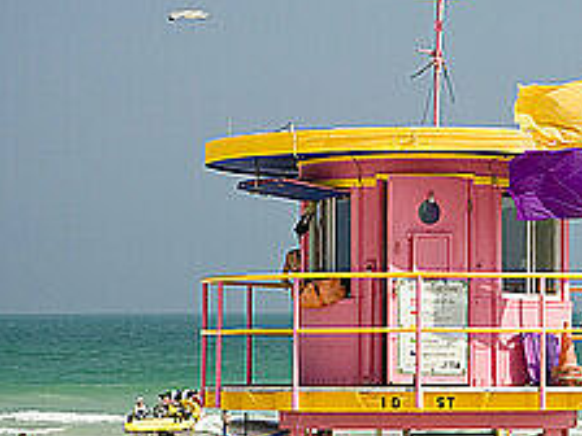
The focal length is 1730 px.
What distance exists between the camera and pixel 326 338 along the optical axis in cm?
1968

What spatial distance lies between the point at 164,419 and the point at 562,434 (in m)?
12.9

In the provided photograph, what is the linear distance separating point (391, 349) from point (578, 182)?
274 cm

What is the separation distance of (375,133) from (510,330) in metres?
2.72

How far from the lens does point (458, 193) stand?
1935 cm

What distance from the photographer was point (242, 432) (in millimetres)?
19574

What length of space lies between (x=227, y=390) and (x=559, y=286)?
3.99 meters

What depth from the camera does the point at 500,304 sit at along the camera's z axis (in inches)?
756

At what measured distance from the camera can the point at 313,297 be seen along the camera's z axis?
19663mm

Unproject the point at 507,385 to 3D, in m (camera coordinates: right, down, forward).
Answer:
(2.43, 1.88, 19.26)

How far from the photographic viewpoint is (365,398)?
18.3 m

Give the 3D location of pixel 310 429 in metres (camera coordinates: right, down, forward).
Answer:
(0.22, 2.39, 19.57)

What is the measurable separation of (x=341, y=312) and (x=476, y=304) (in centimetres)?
154

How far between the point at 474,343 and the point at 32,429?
42.6 meters

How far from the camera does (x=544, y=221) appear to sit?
19.7 metres

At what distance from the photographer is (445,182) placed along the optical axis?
19.3 meters

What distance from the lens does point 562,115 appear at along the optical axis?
60.6ft

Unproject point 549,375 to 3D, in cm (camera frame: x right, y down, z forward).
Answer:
(294, 179, 1950)
